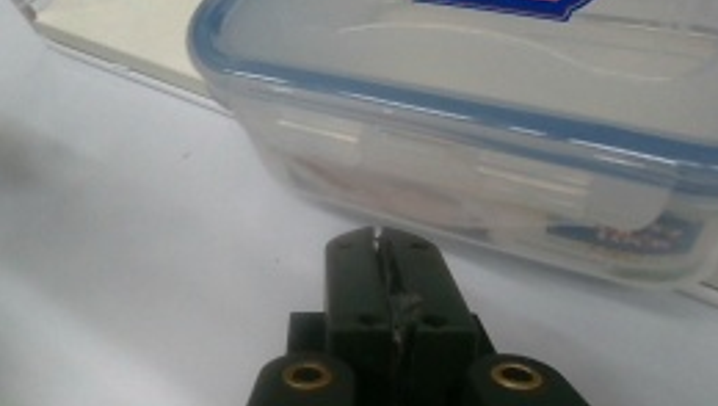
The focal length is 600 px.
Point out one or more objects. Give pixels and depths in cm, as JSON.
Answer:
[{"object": "box", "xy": [564, 75], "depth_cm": 10.7}]

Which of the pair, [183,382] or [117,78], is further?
[117,78]

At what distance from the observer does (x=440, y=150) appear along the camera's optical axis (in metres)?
0.114

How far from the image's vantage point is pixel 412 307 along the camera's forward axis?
82mm

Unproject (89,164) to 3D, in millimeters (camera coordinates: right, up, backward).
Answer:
(-97, 14, -212)

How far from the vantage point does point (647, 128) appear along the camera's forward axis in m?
0.097

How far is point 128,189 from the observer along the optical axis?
7.92 inches

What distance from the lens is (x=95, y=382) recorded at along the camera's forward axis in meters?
0.160

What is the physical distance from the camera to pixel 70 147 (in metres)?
0.219

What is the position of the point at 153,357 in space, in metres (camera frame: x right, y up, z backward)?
(-0.058, -0.043, -0.161)

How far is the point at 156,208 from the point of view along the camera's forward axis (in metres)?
0.194

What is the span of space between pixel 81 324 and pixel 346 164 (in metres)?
0.101

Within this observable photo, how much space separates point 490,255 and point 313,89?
0.237ft

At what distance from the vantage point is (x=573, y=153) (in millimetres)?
99

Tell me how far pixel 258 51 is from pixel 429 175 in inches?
1.77

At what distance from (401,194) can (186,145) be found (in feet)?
0.338

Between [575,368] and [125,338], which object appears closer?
[575,368]

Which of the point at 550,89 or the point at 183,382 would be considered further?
the point at 183,382
